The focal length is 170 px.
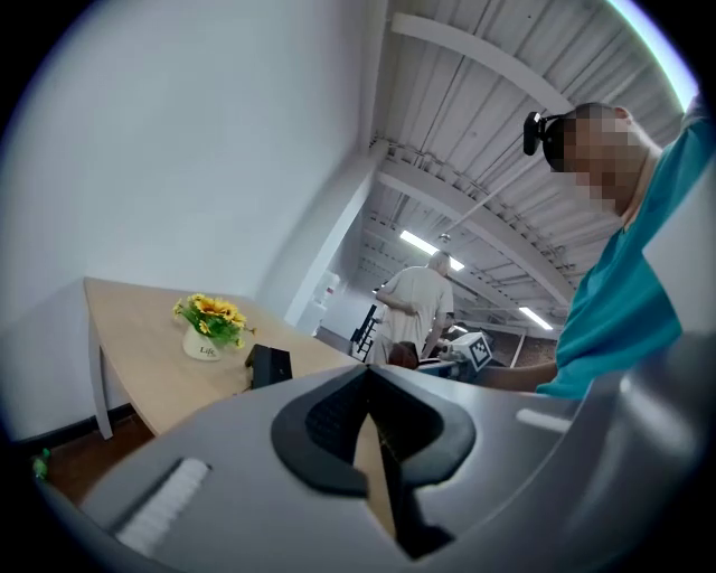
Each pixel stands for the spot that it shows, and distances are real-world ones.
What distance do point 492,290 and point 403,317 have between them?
12.601ft

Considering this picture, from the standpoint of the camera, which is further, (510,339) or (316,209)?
(510,339)

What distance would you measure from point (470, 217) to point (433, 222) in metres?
0.962

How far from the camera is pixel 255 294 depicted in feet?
3.978

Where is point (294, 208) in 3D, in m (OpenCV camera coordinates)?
(-0.493, -0.576, 1.164)

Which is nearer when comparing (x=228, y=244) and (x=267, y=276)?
(x=228, y=244)

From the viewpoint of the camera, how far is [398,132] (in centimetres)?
147.3

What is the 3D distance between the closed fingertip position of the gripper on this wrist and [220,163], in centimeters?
86.6

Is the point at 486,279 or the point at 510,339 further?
the point at 510,339

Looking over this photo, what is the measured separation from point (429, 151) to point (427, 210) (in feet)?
3.457

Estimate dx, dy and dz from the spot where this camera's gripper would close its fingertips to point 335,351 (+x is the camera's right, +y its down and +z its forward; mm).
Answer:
(-163, 359, 882)

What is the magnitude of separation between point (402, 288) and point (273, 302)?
109.3cm

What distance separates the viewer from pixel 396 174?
1800 mm

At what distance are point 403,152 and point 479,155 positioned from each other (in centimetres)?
87.7

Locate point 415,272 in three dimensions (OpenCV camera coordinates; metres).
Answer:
(0.447, -0.101, 1.325)

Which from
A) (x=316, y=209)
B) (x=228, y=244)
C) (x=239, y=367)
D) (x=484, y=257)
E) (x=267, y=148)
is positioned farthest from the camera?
(x=484, y=257)

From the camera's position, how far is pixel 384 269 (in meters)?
4.525

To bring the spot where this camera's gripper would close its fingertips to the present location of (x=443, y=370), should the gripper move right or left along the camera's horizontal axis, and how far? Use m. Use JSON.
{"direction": "right", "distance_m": 0.159}

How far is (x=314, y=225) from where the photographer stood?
147.2 centimetres

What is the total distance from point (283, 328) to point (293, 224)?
0.822 m

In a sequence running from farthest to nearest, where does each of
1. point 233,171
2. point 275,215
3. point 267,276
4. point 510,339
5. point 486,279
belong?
1. point 510,339
2. point 486,279
3. point 267,276
4. point 275,215
5. point 233,171

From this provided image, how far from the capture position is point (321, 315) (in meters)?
2.144

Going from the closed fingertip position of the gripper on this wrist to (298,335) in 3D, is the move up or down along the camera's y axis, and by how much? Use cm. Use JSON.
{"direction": "down", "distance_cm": 24.6}

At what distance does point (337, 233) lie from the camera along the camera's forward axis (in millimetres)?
1680

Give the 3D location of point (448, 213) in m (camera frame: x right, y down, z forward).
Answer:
(1.079, -0.885, 1.855)

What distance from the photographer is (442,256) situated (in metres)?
1.398

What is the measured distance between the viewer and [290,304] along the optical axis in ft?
4.582
